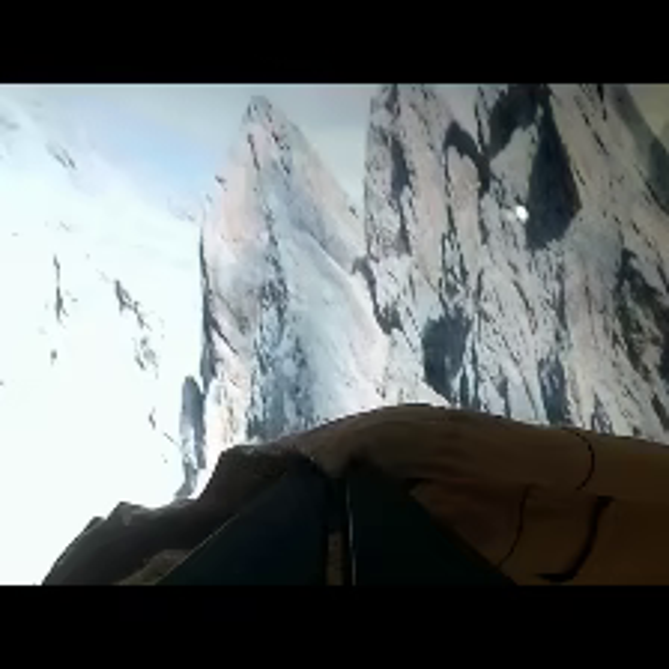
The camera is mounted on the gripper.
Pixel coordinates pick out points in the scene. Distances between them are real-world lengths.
Compute the norm of the vector from point x=40, y=527 to point x=37, y=291. A rough figure will do. Spell it out.
=> One hundred twenty-seven millimetres.
How far does point x=225, y=135 lie from the point of view of this shot? A rough figure will do. Spell it out.
=> Four hundred eighty-one millimetres.
distance point x=31, y=565 and point x=156, y=368
A rough figure will do. Spell it out.
=> One hundred twenty millimetres.
Along the viewing direction, how far away is point x=88, y=458? A rough figure will do. Spell it out.
=> Three hundred seventy-four millimetres.
